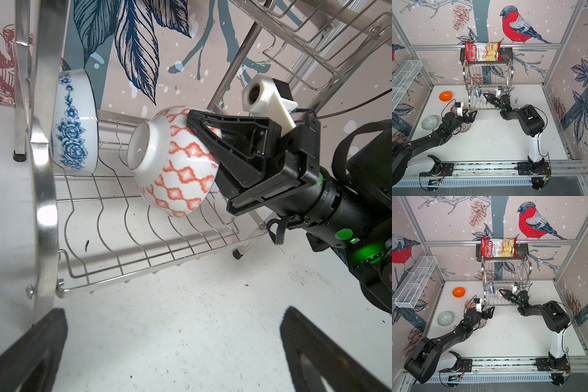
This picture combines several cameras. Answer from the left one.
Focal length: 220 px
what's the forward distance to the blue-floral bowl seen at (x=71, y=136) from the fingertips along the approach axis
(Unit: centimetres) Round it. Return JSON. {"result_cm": 17}
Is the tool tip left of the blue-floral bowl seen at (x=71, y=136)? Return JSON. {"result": false}
